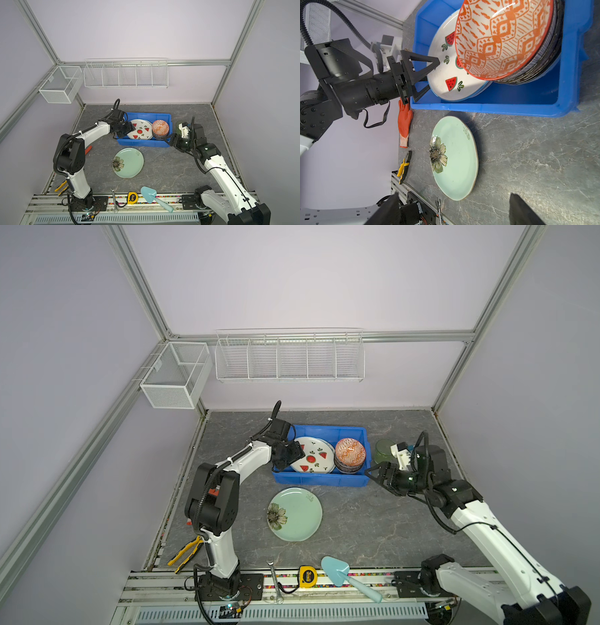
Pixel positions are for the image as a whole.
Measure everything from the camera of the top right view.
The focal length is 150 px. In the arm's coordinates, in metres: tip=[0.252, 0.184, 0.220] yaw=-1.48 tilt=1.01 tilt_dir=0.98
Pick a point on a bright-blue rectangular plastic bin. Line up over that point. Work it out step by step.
Bright-blue rectangular plastic bin: at (493, 107)
Going straight down, the gripper lands at: (561, 160)
Error right in the picture ≈ -0.050 m
Error up in the picture ≈ 0.072 m
Picture right, in the arm's axes = (cos(yaw), sin(yaw)) = (cos(-1.48), sin(-1.48)) = (0.091, -0.996)
Picture up, in the arm's axes = (-sin(yaw), cos(yaw)) = (0.996, 0.091)
Move = error right × picture right + error up × picture up = -0.050 × (0.091, -0.996) + 0.072 × (0.996, 0.091) = (0.067, 0.056) m
Target = tip + move = (0.252, 0.184) + (0.067, 0.056) = (0.319, 0.240) m
Length of the move = √(0.067² + 0.056²) = 0.087 m
Lined up to begin with (within 0.02 m)? 0.087 ≥ 0.02, so no
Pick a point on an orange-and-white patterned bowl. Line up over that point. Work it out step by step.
Orange-and-white patterned bowl: at (502, 32)
Going straight down, the gripper lands at: (561, 160)
Error right in the picture ≈ -0.040 m
Error up in the picture ≈ 0.174 m
Picture right, in the arm's axes = (cos(yaw), sin(yaw)) = (cos(-1.48), sin(-1.48)) = (0.091, -0.996)
Picture up, in the arm's axes = (-sin(yaw), cos(yaw)) = (0.996, 0.091)
Move = error right × picture right + error up × picture up = -0.040 × (0.091, -0.996) + 0.174 × (0.996, 0.091) = (0.170, 0.056) m
Target = tip + move = (0.252, 0.184) + (0.170, 0.056) = (0.422, 0.240) m
Length of the move = √(0.170² + 0.056²) = 0.179 m
Lined up to begin with (within 0.02 m)? 0.179 ≥ 0.02, so no
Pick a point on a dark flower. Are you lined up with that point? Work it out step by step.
Dark flower: at (438, 154)
Going straight down, the gripper lands at: (561, 160)
Error right in the picture ≈ -0.315 m
Error up in the picture ≈ -0.025 m, ignoring height (the point only appears above the landing spot because of the viewpoint)
Picture right, in the arm's axes = (cos(yaw), sin(yaw)) = (cos(-1.48), sin(-1.48)) = (0.091, -0.996)
Picture up, in the arm's axes = (-sin(yaw), cos(yaw)) = (0.996, 0.091)
Move = error right × picture right + error up × picture up = -0.315 × (0.091, -0.996) + (-0.025) × (0.996, 0.091) = (-0.054, 0.311) m
Target = tip + move = (0.252, 0.184) + (-0.054, 0.311) = (0.198, 0.495) m
Length of the move = √((-0.054)² + 0.311²) = 0.316 m
Lined up (within 0.02 m)? 0.316 ≥ 0.02, so no
